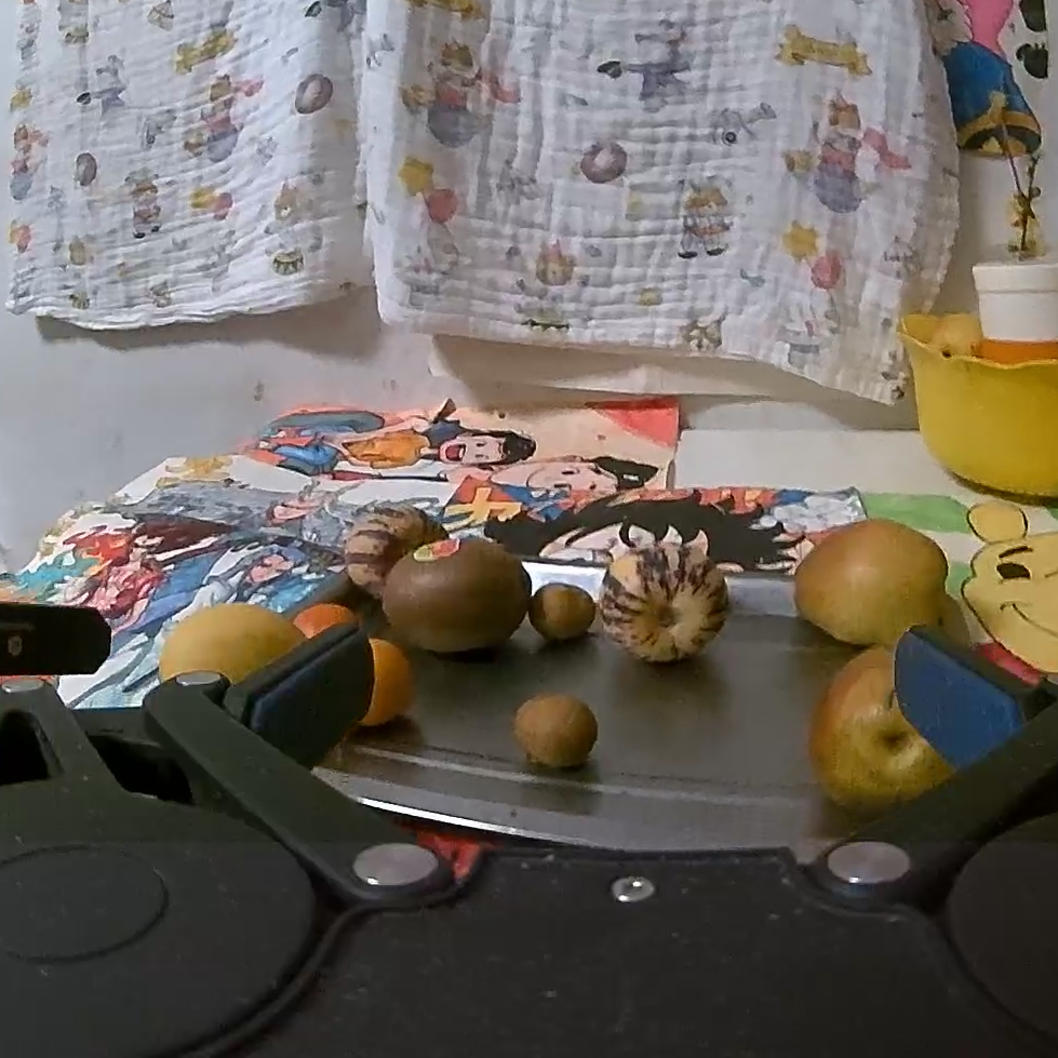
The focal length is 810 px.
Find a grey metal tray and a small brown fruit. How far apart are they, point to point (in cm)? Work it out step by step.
Grey metal tray: pixel (710, 739), depth ≈ 27.8 cm
Small brown fruit: pixel (554, 732), depth ≈ 25.4 cm
Offset in the image plane ≈ 5.5 cm
Depth offset = 27.8 - 25.4 = 2.4 cm
Total distance = √(offset in the image plane² + depth offset²) = √(5.5² + 2.4²) = 6.0 cm
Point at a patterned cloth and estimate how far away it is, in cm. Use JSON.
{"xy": [474, 17], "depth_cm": 57.8}
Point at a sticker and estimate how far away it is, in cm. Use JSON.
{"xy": [436, 551], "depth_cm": 33.6}
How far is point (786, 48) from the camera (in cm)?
55.6
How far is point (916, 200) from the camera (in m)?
0.565
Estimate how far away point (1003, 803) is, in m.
0.062
